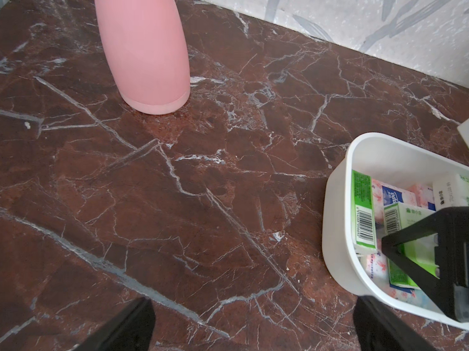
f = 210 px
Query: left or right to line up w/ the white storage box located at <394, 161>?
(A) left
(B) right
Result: (B) right
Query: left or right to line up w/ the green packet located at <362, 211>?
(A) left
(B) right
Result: (B) right
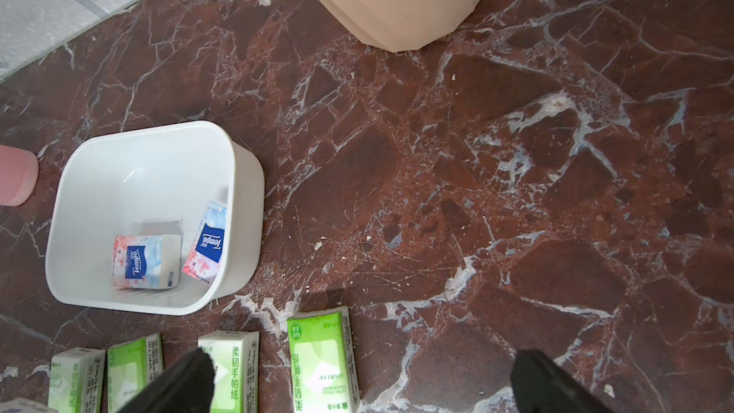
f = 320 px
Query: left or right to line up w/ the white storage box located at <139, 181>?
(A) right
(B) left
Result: (B) left
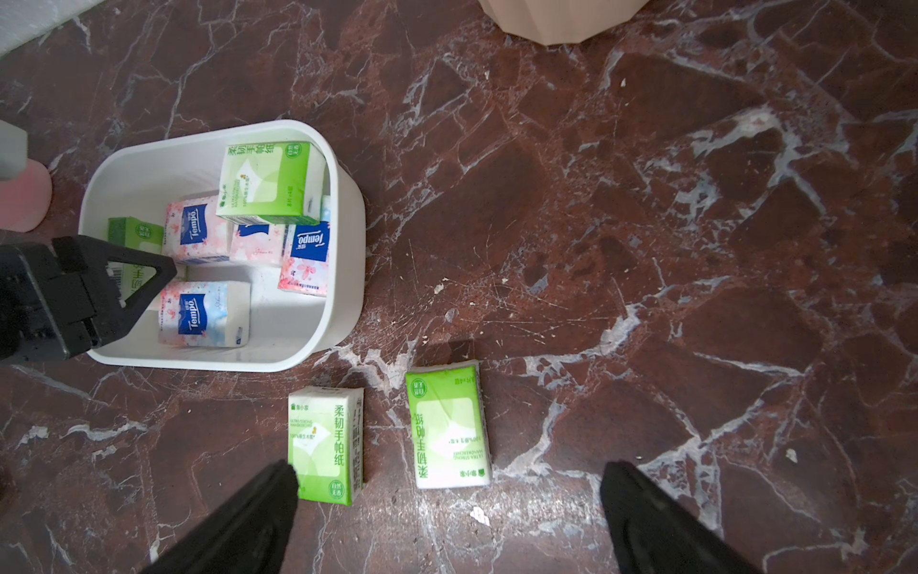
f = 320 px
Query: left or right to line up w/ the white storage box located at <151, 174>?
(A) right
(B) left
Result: (B) left
